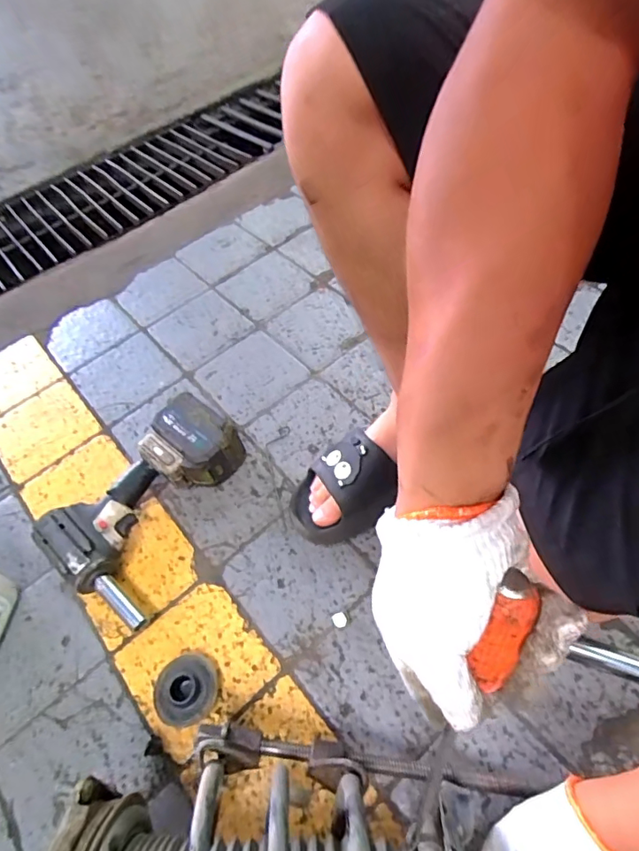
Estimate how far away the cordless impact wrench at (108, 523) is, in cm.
66.1
